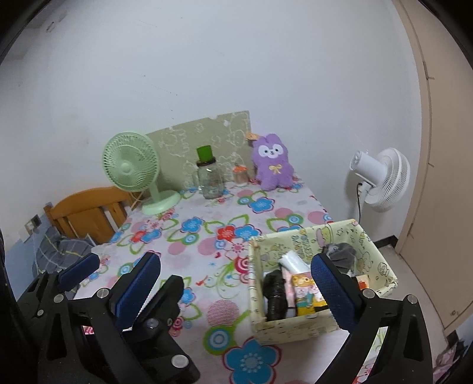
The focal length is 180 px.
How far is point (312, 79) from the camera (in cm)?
56.9
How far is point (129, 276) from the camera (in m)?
0.079
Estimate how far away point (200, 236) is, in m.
0.479
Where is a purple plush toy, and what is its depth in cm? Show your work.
Location: (275, 172)
Edges: (255, 165), (288, 158)
Size in the image = sqrt((288 - 255)^2 + (165 - 158)^2) = 34 px
Real size ≈ 12.1 cm
Depth = focal length * real size / size in the image = 180 * 12.1 / 34 = 64.1 cm
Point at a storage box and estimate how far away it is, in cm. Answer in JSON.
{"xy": [266, 248], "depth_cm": 29.6}
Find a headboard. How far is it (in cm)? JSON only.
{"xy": [79, 214], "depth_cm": 81.4}
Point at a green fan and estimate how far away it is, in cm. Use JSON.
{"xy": [130, 157], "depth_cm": 49.1}
